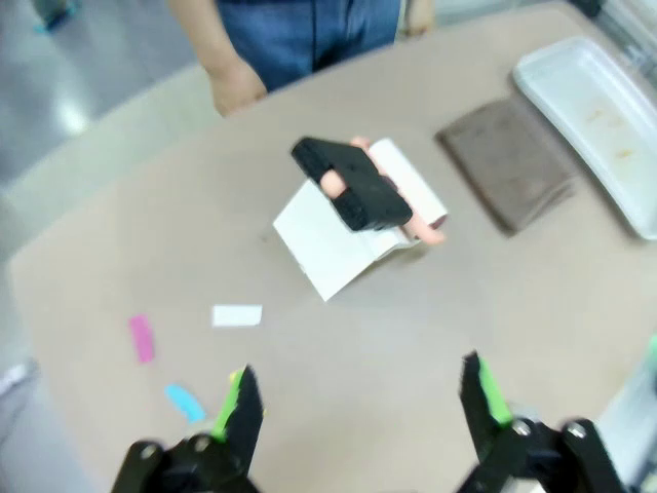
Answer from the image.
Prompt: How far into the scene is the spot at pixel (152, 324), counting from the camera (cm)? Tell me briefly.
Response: Depth: 35.3 centimeters.

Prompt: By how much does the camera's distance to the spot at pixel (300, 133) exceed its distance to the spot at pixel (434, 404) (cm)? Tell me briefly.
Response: Just about 6.6 centimeters.

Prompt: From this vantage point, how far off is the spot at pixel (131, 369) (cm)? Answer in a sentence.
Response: I'd estimate 33.7 centimeters.

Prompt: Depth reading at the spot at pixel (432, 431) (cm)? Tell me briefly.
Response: Looks like 35.1 centimeters.

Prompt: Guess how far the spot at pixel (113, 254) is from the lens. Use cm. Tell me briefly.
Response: Roughly 36.7 centimeters from the viewpoint.

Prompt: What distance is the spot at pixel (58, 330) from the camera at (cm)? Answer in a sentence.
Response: The depth is 33.6 centimeters.

